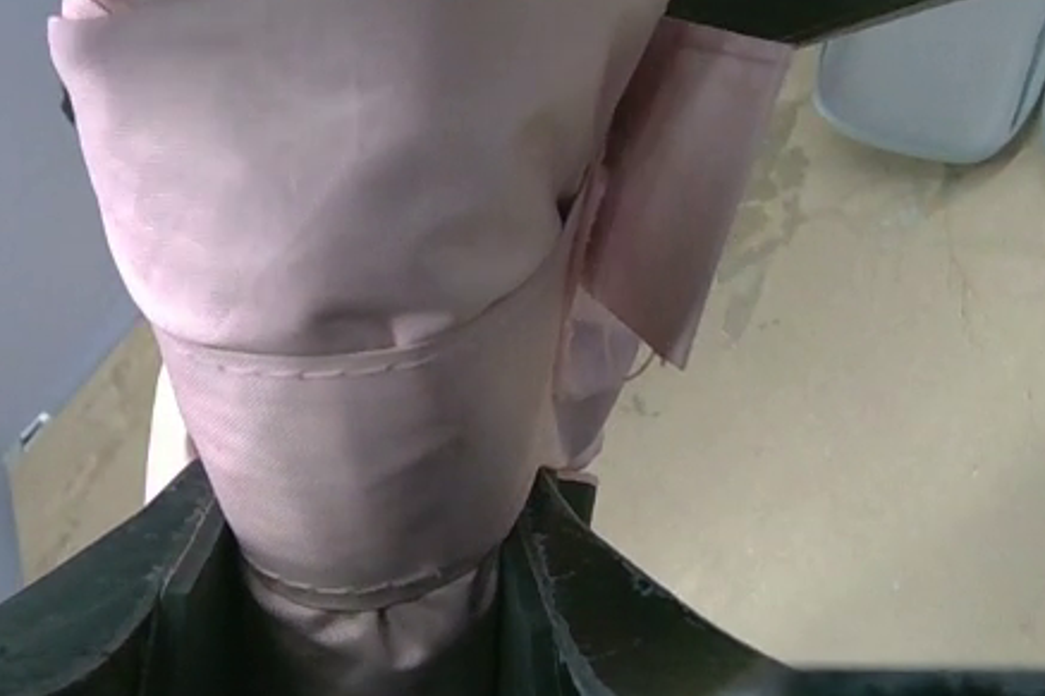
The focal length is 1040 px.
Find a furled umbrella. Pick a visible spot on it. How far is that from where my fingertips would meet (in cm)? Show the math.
Where the fingertips would meet: at (382, 445), depth ~ 14.8 cm
Furled umbrella: at (340, 175), depth ~ 7.7 cm
Ahead = object depth - fingertip depth = 7.7 - 14.8 = -7.1 cm
Right of the fingertips ~ 0.0 cm
Down from the fingertips ~ -3.2 cm
Straight-line distance = sqrt(ahead**2 + right**2 + down**2) = sqrt((-7.1)**2 + 0.0**2 + (-3.2)**2) = 7.8 cm
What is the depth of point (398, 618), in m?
0.081
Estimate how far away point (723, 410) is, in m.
0.457
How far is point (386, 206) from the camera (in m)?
0.078
